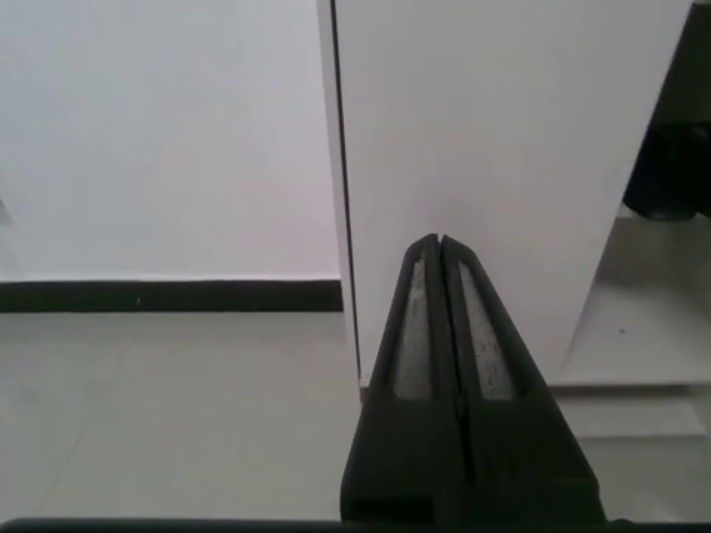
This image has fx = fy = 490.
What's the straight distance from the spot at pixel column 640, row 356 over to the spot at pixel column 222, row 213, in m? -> ~0.681 m
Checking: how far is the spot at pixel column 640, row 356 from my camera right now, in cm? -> ~65.5 cm
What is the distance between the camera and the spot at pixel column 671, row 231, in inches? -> ~30.8 in
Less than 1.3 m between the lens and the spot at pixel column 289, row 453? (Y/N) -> Y
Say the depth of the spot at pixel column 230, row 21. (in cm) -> ~63.9 cm
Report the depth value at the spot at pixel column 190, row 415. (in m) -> ~0.805 m
